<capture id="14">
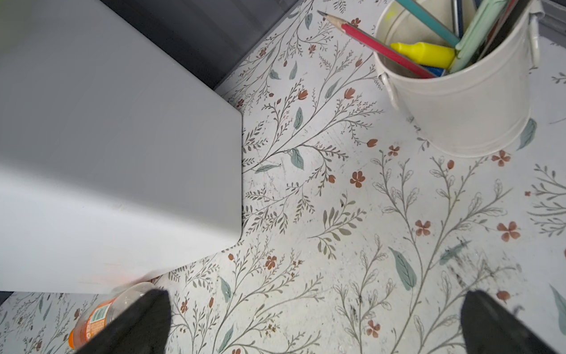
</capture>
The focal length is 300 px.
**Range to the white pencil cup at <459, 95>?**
6.7 in

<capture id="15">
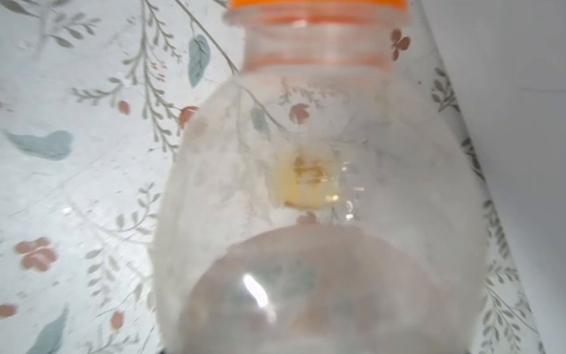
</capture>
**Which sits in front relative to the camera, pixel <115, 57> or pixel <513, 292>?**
pixel <115, 57>

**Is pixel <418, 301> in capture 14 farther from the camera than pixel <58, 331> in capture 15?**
yep

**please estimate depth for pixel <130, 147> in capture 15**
6.0 in

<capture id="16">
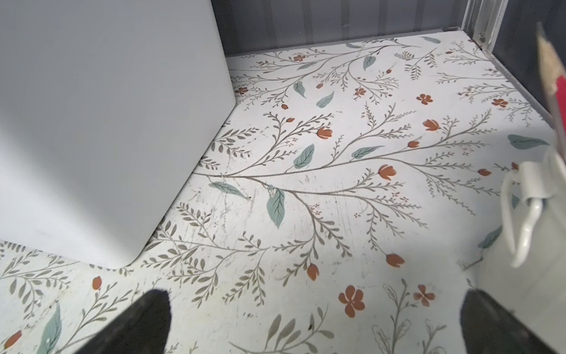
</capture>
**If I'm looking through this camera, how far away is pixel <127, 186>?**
8.6 in

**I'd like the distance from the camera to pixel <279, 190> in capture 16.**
10.4 in

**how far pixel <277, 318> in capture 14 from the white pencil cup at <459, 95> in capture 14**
10.1 in

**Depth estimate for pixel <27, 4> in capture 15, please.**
5.4 in

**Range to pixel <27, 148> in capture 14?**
8.9 in

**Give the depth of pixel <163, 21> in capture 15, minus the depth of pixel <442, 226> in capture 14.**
-4.0 in

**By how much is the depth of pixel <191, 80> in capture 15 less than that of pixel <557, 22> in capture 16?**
5.3 in

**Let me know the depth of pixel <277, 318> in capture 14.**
12.5 in

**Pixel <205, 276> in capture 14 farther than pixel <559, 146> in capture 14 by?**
7.8 in

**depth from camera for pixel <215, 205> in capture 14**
14.2 in

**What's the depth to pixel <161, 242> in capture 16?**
9.9 in

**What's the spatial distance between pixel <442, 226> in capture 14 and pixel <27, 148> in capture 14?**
12.3 in

